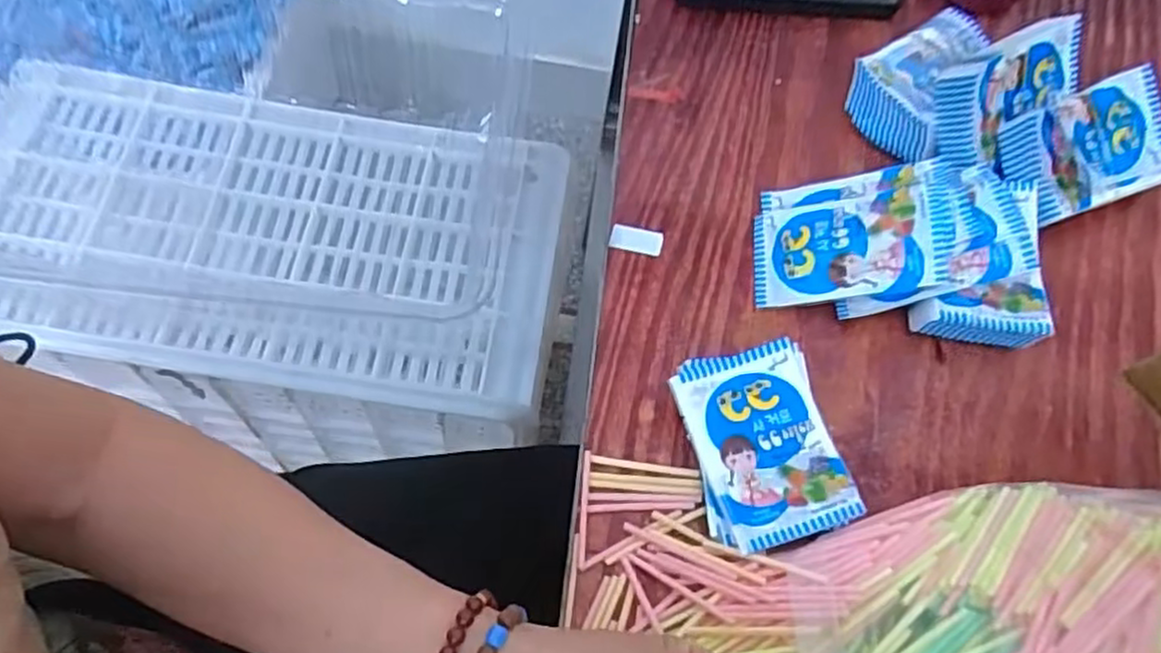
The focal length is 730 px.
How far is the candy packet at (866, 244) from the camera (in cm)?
43.2
